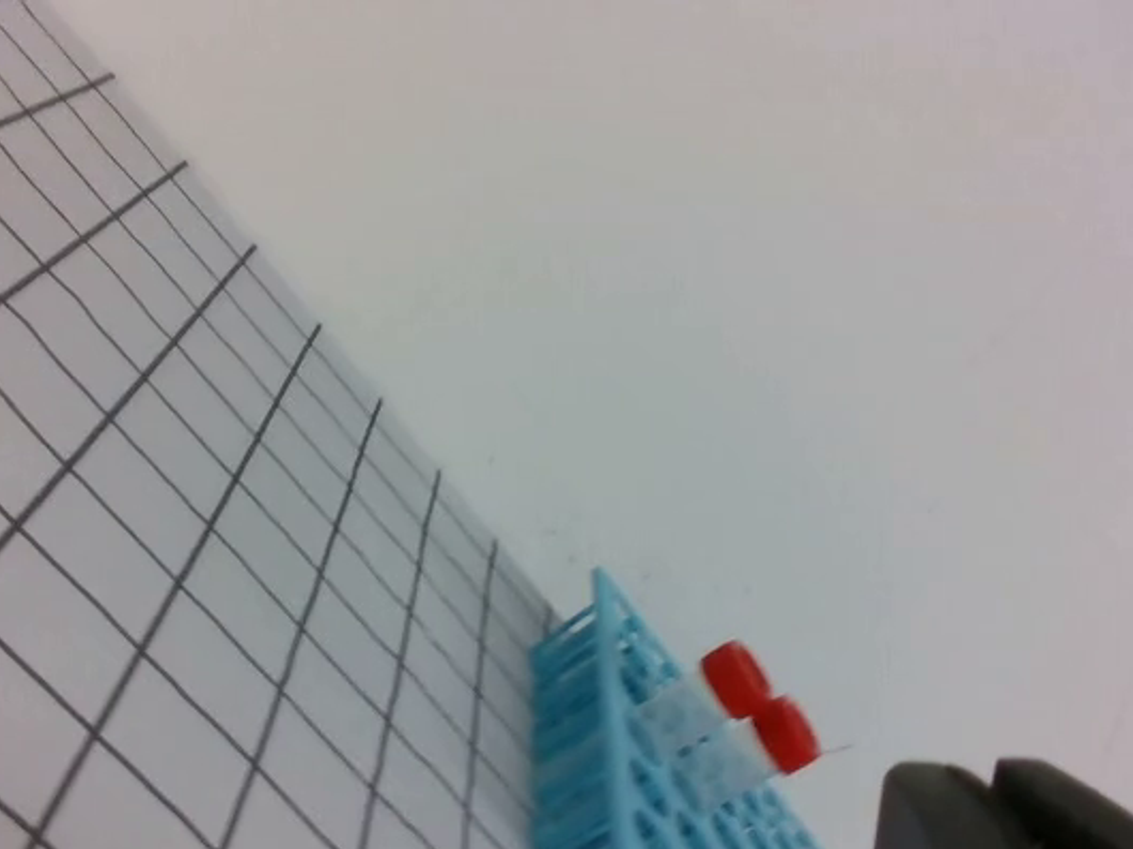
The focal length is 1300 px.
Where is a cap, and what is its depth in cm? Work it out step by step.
Position in the image: (732, 672)
Opposite edges: (717, 649), (756, 711)
Span in the image = √((756 - 717)² + (711 - 649)²) = 73 px
Physical span ≈ 2.8 cm
Distance = focal length × physical span / span in the image = 1300 × 2.8 / 73 = 49.9 cm
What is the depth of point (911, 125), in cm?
59.3
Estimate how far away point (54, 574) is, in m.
0.351
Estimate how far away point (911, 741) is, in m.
0.749
